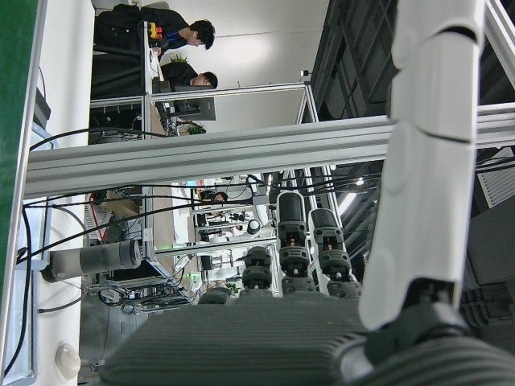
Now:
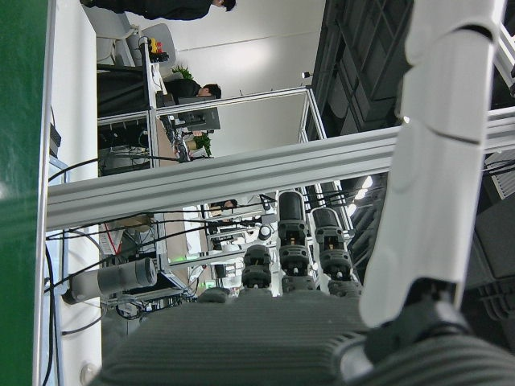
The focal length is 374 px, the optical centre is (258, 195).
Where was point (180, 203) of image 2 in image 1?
[171, 177]
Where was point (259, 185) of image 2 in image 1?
[252, 164]
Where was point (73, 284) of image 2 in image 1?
[54, 261]
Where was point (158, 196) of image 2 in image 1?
[145, 169]
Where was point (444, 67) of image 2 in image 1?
moved
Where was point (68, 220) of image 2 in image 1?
[50, 188]
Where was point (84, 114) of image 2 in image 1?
[77, 91]
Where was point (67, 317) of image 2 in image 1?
[46, 295]
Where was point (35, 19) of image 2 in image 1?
out of view
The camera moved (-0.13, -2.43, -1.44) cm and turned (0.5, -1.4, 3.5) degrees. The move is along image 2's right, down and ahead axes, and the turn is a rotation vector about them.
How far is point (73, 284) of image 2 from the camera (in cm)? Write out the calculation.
In image 1: (54, 261)
Lens distortion: small
Without the rotation = (54, 261) rotated by (-0.5, 1.4, -3.5) degrees = (70, 275)
Shift in y = 275 − 284 = -9 px, too small to triangulate
Depth ≈ 94.9 cm
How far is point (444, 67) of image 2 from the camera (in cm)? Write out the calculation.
In image 1: it moved, so can't triangulate
Depth ≈ 9.3 cm
